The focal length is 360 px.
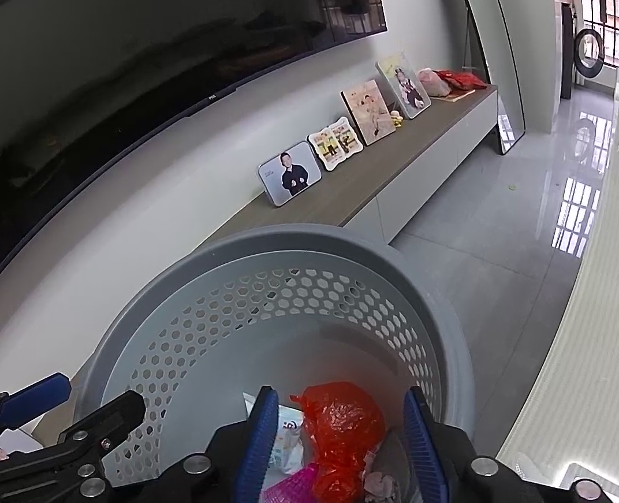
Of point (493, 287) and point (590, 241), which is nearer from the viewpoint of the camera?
point (590, 241)

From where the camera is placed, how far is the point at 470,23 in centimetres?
136.1

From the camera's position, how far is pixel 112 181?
690 millimetres

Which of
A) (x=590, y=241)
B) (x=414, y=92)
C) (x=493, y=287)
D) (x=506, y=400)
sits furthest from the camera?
(x=414, y=92)

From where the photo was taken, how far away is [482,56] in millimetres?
1355

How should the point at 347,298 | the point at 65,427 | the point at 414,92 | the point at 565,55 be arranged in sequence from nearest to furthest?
the point at 347,298
the point at 65,427
the point at 414,92
the point at 565,55

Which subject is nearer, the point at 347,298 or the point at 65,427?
the point at 347,298

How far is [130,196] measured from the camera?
730 millimetres

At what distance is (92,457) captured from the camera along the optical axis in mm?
101

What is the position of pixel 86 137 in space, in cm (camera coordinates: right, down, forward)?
(-41.8, -23.3, 55.5)

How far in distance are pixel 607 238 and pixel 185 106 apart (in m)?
0.748

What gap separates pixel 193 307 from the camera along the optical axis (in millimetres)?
287

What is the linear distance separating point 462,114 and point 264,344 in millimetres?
1197

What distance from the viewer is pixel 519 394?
747 millimetres

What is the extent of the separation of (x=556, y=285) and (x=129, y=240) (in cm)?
124.2

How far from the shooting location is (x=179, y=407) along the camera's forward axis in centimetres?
28.8

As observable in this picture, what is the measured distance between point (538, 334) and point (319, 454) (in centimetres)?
85.1

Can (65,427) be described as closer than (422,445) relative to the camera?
No

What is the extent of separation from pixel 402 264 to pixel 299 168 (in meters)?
0.773

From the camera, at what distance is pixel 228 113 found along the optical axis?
0.850 meters

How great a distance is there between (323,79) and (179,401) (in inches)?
39.93

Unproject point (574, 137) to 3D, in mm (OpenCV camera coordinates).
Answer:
(1567, -793, 1663)

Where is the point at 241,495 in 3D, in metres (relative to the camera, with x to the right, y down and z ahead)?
(-0.017, 0.053, 0.065)
